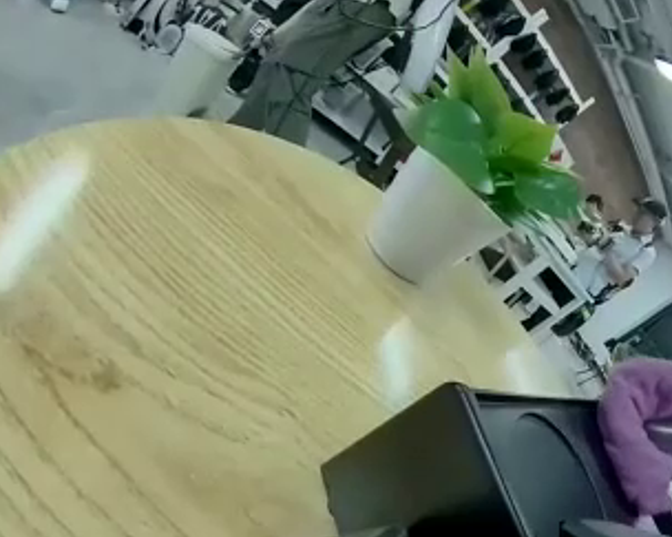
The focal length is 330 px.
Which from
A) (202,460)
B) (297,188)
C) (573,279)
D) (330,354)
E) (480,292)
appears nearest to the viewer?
(202,460)

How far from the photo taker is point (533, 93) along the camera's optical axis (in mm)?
2795

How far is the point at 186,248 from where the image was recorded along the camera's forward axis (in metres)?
0.19

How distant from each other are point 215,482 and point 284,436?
0.04 metres

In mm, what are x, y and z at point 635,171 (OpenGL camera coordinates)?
(4087, 1805, -3765)

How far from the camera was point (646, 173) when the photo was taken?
3666 mm

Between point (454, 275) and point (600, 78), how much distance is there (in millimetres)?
4479

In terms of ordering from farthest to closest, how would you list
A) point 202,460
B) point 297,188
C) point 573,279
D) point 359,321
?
1. point 573,279
2. point 297,188
3. point 359,321
4. point 202,460

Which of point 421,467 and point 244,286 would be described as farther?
point 244,286

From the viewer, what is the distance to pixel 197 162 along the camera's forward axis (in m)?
0.25

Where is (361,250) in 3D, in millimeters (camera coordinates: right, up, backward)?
(21, 15, -293)

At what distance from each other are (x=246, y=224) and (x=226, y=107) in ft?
7.45

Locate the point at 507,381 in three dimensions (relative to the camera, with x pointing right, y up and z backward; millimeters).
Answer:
(168, -109, -293)

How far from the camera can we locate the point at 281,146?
334 mm

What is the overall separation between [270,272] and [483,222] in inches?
5.98

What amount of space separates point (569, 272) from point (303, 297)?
6.268 feet

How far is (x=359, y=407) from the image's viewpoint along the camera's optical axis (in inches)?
6.78

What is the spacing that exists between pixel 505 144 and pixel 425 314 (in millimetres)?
152

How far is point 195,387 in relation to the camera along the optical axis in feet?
0.45

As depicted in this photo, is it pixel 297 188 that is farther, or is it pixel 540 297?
pixel 540 297

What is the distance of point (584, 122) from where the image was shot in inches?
134.29

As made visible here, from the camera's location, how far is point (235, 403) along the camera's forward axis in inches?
5.55

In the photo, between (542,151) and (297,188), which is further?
(297,188)
